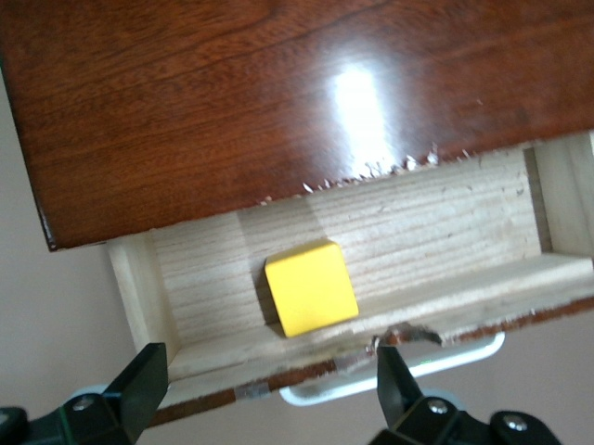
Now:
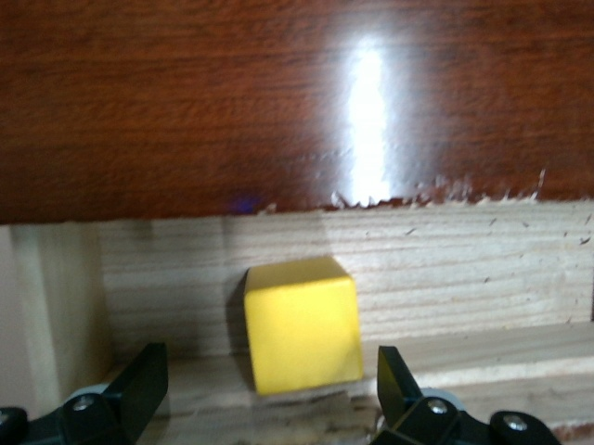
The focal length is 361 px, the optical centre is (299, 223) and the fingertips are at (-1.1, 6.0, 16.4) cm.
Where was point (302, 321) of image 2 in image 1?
[308, 279]
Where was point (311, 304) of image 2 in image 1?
[311, 266]
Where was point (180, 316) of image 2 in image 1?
[223, 301]
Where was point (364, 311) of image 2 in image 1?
[359, 276]
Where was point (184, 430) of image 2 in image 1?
[240, 370]
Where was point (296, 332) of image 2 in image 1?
[305, 288]
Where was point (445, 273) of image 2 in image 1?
[416, 236]
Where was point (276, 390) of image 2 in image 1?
[299, 332]
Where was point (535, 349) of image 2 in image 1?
[492, 278]
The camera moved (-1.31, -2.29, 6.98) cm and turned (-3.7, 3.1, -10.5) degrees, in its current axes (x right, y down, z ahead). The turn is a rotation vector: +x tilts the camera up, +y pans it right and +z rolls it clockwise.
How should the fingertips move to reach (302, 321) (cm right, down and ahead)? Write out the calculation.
Match in image 1: (308, 279)
Lens distortion: small
Without the rotation = (308, 279) rotated by (3.7, -3.1, 10.5) degrees = (280, 254)
Parallax in y = 254 − 321 = -67 px
Pixels from centre = 254 − 223 = 31 px
Depth = (focal length × move down − pixels from centre × move ahead) / parallax = (361 × (-2.29) − 31 × 6.98) / (-67) = (-826.69 − 216.38) / (-67) = -1043.07 / (-67) = 15.6 cm
Right of the camera = (x − centre x) × depth / focal length = (302 − 299) × 15.6 / 361 = 0.1 cm
Down from the camera = (y − centre y) × depth / focal length = (321 − 223) × 15.6 / 361 = 4.2 cm
From the fingertips = (right, down, depth) − fingertips = (0.1, 4.2, 15.6) − (-1.1, 6.0, 16.4) = (1.2, -1.8, -0.8) cm
Between the fingers? no
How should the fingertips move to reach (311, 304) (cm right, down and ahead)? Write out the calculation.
Match in image 1: (311, 266)
Lens distortion: small
Without the rotation = (311, 266) rotated by (3.7, -3.1, 10.5) degrees = (286, 242)
Parallax in y = 242 − 304 = -62 px
Pixels from centre = 242 − 223 = 19 px
Depth = (focal length × move down − pixels from centre × move ahead) / parallax = (361 × (-2.29) − 19 × 6.98) / (-62) = (-826.69 − 132.62) / (-62) = -959.31 / (-62) = 15.5 cm
Right of the camera = (x − centre x) × depth / focal length = (311 − 299) × 15.5 / 361 = 0.5 cm
Down from the camera = (y − centre y) × depth / focal length = (304 − 223) × 15.5 / 361 = 3.5 cm
From the fingertips = (right, down, depth) − fingertips = (0.5, 3.5, 15.5) − (-1.1, 6.0, 16.4) = (1.6, -2.5, -0.9) cm
Between the fingers? no
